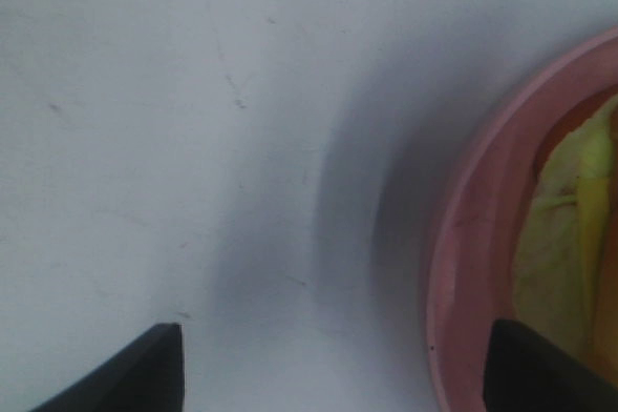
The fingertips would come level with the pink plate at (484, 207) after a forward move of 9.5 cm.
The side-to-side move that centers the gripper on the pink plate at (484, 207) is 6.1 cm right.
